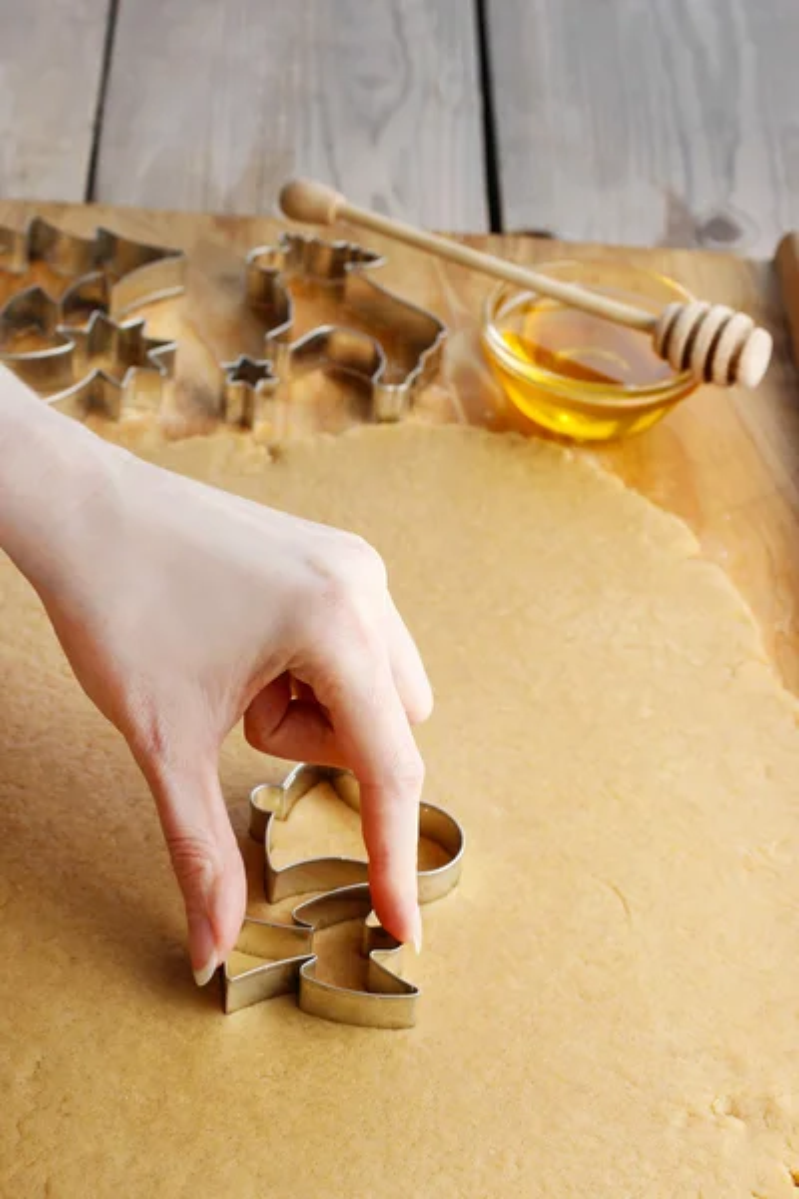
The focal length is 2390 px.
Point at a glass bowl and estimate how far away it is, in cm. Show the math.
Location: (584, 354)
Endpoints: (484, 322), (696, 388)
Span in pixels = √((696 − 484)² + (388 − 322)²) = 222 px
True span ≈ 6.8 cm
Depth = focal length × true span ÷ span in pixels = 2390 × 6.8 ÷ 222 = 73.2 cm
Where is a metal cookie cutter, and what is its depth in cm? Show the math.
Location: (330, 912)
Endpoints: (318, 1016), (350, 774)
Span in pixels = √((350 − 318)² + (1016 − 774)²) = 244 px
True span ≈ 5.6 cm
Depth = focal length × true span ÷ span in pixels = 2390 × 5.6 ÷ 244 = 54.9 cm
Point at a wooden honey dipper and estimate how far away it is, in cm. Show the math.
Location: (672, 328)
Endpoints: (280, 192), (768, 364)
Span in pixels = √((768 − 280)² + (364 − 192)²) = 517 px
True span ≈ 15.0 cm
Depth = focal length × true span ÷ span in pixels = 2390 × 15.0 ÷ 517 = 69.3 cm
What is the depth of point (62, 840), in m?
0.578
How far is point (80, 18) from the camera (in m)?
0.925
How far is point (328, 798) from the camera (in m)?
0.603
